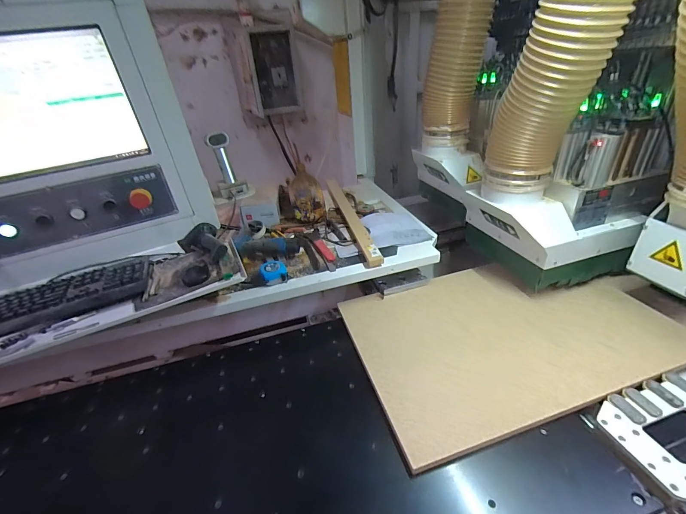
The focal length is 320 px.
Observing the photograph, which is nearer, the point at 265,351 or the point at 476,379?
the point at 476,379

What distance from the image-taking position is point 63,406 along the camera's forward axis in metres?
0.756

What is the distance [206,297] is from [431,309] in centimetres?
59.4

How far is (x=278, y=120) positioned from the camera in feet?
7.952

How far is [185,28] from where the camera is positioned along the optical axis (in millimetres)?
1957

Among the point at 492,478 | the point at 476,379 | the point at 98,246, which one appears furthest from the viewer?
the point at 98,246

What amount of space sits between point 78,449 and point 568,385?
1011 millimetres

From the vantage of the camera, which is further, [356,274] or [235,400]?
[356,274]

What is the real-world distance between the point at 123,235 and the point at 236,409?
54.0cm

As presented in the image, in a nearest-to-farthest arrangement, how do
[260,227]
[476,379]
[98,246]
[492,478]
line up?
[492,478] → [476,379] → [98,246] → [260,227]

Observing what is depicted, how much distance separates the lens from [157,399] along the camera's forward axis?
29.38 inches

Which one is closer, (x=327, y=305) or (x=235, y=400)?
(x=235, y=400)

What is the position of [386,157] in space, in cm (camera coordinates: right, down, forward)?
(24.0, -55.4, 179.6)

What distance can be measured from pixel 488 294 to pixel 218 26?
7.455ft

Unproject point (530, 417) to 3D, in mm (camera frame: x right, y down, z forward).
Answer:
(354, 303, 610)

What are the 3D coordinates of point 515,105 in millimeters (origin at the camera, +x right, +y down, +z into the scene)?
(399, -352, 751)

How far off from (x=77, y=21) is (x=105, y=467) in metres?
0.848

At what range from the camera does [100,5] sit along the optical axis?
0.602 meters

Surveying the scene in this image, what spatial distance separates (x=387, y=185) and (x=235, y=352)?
4.325ft

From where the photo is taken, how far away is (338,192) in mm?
1315

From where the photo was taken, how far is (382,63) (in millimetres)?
1505

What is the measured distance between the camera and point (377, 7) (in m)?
1.376

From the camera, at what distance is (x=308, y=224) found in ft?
3.720
